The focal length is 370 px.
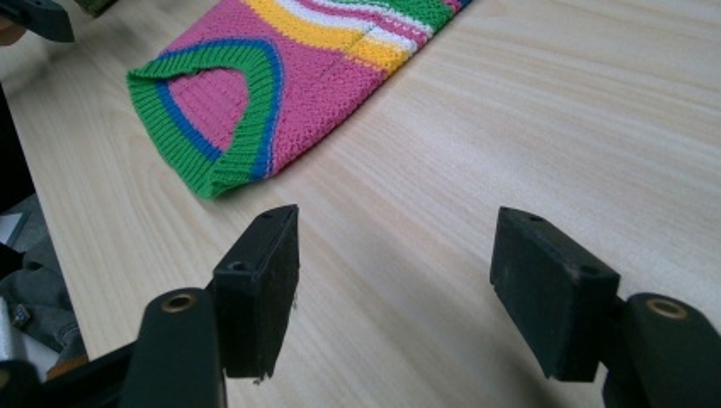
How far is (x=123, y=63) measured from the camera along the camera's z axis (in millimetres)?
284

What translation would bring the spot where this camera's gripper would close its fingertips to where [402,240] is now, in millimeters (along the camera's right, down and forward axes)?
(6, 7, 21)

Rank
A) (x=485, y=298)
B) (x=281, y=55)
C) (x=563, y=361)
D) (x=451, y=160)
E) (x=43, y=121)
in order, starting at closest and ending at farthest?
(x=563, y=361), (x=485, y=298), (x=451, y=160), (x=281, y=55), (x=43, y=121)

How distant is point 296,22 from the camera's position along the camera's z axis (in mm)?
212

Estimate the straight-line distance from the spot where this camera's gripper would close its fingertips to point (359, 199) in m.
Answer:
0.04

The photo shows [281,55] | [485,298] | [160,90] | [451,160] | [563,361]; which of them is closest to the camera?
[563,361]

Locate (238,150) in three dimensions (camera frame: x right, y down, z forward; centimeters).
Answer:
(-5.6, -2.5, 17.2)

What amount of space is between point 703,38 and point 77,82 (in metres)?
0.39

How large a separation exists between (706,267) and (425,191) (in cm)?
8.3

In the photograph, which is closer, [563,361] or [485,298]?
[563,361]

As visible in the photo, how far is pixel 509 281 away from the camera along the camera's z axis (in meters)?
0.09

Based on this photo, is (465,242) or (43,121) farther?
(43,121)

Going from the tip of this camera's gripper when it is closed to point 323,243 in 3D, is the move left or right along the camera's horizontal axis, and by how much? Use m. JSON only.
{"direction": "left", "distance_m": 0.023}

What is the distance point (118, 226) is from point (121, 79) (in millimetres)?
141

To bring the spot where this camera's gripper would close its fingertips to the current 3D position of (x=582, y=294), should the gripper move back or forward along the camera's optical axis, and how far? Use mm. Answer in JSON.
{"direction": "back", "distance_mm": 49}

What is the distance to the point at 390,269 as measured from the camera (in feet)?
0.43

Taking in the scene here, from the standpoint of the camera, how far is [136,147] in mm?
222

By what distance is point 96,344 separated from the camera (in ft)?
0.53

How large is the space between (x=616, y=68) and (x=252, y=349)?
0.15 metres

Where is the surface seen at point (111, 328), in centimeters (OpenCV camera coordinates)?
(-11.0, 5.5, 16.2)

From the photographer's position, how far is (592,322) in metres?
0.07

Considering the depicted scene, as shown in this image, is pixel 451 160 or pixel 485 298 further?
pixel 451 160

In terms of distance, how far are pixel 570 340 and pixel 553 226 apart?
2.5 centimetres

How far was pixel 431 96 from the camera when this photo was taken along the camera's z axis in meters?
0.16

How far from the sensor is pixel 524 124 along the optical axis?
0.453 feet

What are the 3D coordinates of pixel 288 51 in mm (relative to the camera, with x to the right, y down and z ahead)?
(-39, -83, 201)

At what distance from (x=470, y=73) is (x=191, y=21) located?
0.23 metres
